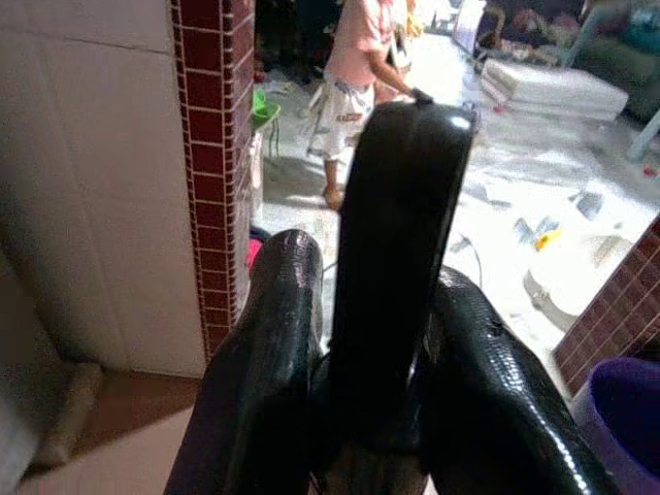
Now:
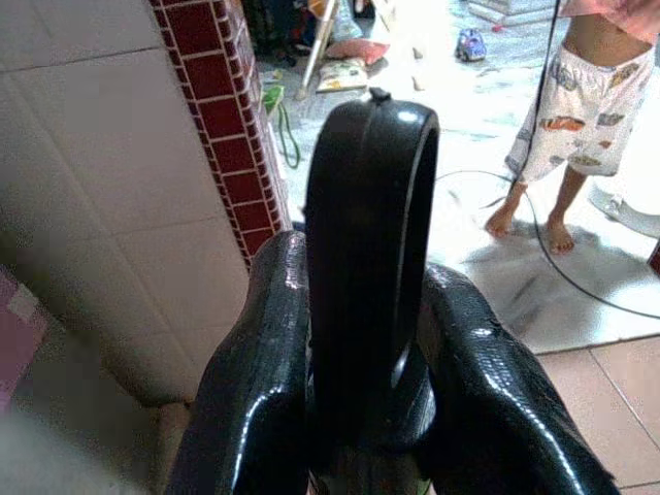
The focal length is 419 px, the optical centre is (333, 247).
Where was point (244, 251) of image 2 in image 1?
[196, 242]
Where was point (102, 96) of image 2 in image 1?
[108, 78]
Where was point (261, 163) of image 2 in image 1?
[229, 172]
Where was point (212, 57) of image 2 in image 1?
[212, 76]
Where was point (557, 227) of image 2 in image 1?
hidden
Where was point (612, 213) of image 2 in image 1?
[537, 302]
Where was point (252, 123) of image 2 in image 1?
[230, 137]
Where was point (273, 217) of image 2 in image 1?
[229, 220]
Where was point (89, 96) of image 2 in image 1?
[96, 75]
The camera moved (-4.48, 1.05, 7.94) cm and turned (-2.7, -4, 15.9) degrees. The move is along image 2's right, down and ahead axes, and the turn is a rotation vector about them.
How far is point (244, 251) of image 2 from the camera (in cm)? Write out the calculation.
Match in image 1: (196, 242)
Lens distortion: small
Without the rotation = (196, 242) rotated by (2.7, 4, -15.9) degrees = (228, 256)
Shift in x = 228 − 244 = -16 px
Pixels from centre = 228 − 333 = -105 px
Depth = (focal length × move right − pixels from centre × move ahead) / shift = (419 × (-4.48) − (-105) × 7.94) / (-16) = (-1877.12 − (-833.7)) / (-16) = -1043.42 / (-16) = 65.2 cm
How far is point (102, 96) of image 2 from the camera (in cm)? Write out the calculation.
Match in image 1: (108, 78)
Lens distortion: small
Without the rotation = (108, 78) rotated by (2.7, 4, -15.9) degrees = (102, 125)
Shift in y = 125 − 96 = 29 px
Pixels from centre = 125 − 247 = -122 px
Depth = (focal length × move down − pixels from centre × move ahead) / shift = (419 × 1.05 − (-122) × 7.94) / 29 = (439.95 − (-968.68)) / 29 = 1408.63 / 29 = 48.6 cm
